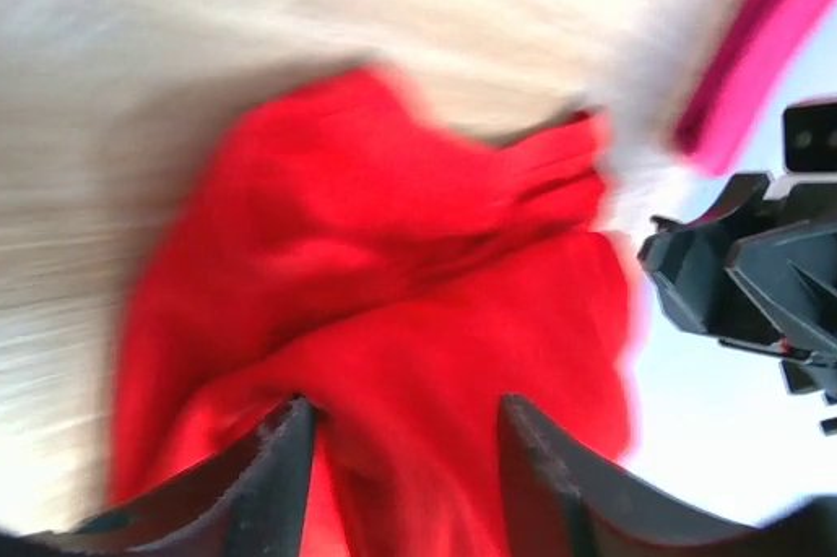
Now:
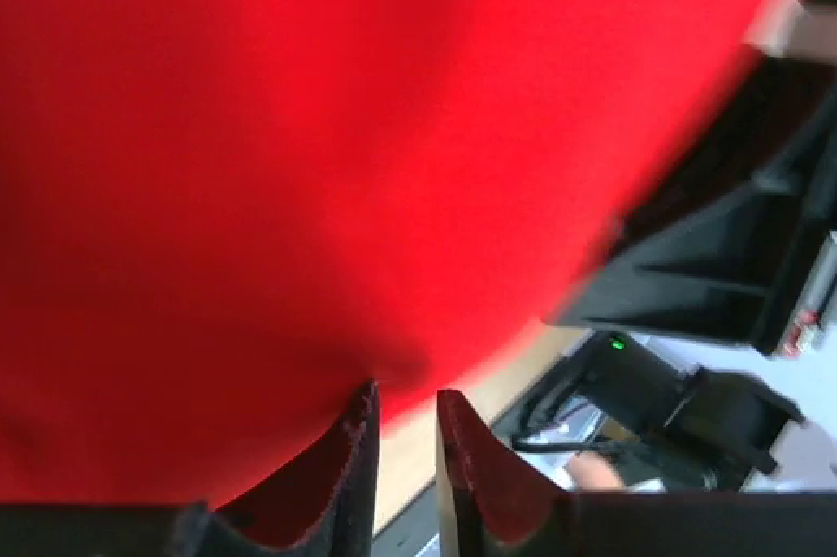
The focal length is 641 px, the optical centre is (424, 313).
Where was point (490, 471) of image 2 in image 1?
on the gripper
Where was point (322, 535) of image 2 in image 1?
on the gripper
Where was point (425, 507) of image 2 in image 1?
out of view
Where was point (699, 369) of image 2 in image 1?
out of view
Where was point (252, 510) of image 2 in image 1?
on the gripper
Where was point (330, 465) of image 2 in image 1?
on the gripper
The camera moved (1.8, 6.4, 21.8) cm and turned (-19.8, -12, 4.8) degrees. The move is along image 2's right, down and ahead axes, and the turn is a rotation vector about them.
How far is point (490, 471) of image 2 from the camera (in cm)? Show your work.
Same point in image 1: it moves with the camera, so can't triangulate
Depth by eye ≈ 9.1 cm
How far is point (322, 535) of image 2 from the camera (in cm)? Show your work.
Same point in image 1: it moves with the camera, so can't triangulate
Depth by eye ≈ 6.2 cm
